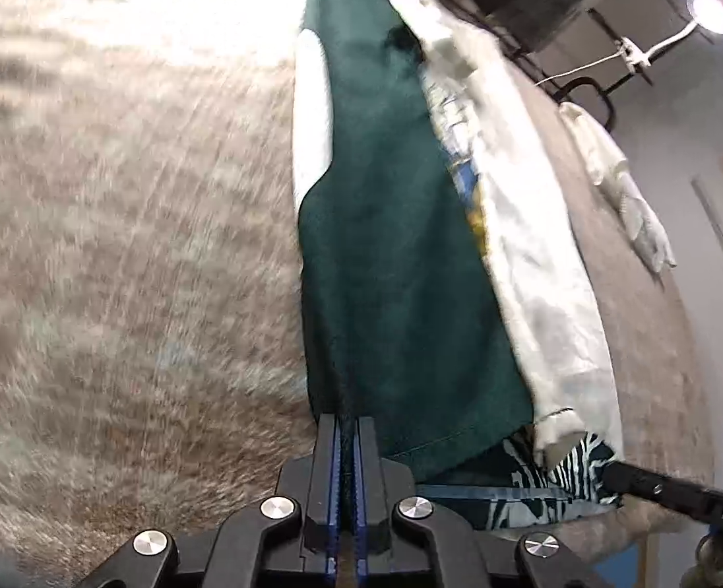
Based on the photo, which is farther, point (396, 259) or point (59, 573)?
point (396, 259)

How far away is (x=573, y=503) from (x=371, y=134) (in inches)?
9.48

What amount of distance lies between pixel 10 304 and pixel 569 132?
67.4 cm

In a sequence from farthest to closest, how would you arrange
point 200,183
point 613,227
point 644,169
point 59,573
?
point 644,169, point 613,227, point 200,183, point 59,573

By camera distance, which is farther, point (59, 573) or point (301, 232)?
point (301, 232)

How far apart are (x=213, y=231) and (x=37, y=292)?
0.229 feet

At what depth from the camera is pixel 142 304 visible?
120mm

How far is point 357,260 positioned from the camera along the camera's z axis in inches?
6.81

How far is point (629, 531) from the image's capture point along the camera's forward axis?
218 mm

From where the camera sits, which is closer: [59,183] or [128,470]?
[128,470]

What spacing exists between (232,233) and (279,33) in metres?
0.179

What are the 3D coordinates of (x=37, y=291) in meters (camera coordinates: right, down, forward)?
(-0.105, -0.003, 0.101)

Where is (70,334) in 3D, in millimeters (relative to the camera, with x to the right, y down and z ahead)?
(-91, 11, 103)

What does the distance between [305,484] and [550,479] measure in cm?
16.5

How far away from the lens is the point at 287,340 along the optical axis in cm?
14.3

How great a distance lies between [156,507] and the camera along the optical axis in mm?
95

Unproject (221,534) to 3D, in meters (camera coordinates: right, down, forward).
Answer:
(-0.027, 0.047, 0.067)

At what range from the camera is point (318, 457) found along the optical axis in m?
0.099

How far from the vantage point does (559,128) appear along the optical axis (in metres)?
0.509

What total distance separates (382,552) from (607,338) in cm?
30.0

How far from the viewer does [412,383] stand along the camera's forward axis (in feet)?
0.542

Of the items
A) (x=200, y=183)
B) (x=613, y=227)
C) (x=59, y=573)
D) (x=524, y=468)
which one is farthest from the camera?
(x=613, y=227)

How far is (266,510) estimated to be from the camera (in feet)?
0.247
